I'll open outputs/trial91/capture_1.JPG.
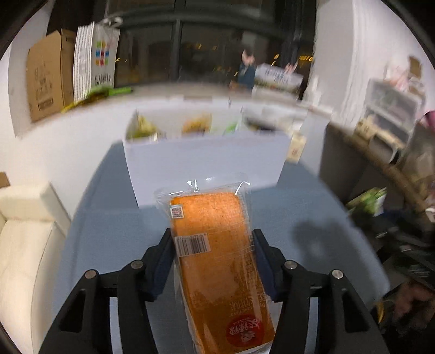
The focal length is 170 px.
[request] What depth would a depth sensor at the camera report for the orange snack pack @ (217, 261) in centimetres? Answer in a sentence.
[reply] Along the camera's viewing axis, the orange snack pack @ (217, 261) is 10.5 cm out.
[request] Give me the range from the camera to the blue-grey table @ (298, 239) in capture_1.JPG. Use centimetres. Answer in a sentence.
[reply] Along the camera's viewing axis, the blue-grey table @ (298, 239) in capture_1.JPG is 24.4 cm out.
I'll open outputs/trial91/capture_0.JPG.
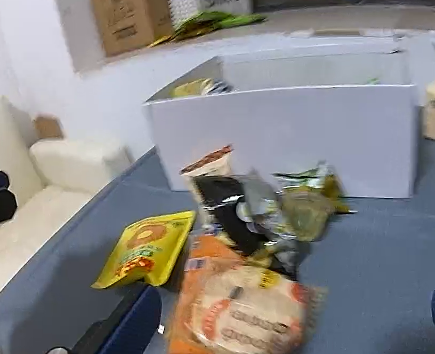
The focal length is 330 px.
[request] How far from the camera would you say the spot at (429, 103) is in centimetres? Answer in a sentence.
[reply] The spot at (429, 103) lies at roughly 32.8 cm from the camera.
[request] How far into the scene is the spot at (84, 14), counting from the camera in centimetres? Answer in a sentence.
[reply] Relative to the camera, the spot at (84, 14) sits at a depth of 89.7 cm.
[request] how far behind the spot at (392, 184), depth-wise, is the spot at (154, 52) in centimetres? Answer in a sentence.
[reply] Compared with the spot at (392, 184), the spot at (154, 52) is farther from the lens by 43.8 cm.
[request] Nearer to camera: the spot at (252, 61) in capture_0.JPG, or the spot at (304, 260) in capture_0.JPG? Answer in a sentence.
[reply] Of the spot at (252, 61) in capture_0.JPG and the spot at (304, 260) in capture_0.JPG, the camera is closer to the spot at (304, 260) in capture_0.JPG.
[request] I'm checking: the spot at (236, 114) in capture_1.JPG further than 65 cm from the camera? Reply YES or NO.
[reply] NO.
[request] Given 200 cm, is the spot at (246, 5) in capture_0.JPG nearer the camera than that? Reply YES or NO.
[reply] YES.
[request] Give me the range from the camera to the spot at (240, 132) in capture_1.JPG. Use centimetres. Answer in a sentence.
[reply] The spot at (240, 132) in capture_1.JPG is at a depth of 24.6 cm.
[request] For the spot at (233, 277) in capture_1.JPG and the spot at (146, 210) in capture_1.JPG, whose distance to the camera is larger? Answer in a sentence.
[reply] Comparing the spot at (233, 277) in capture_1.JPG with the spot at (146, 210) in capture_1.JPG, the object at greater depth is the spot at (146, 210) in capture_1.JPG.
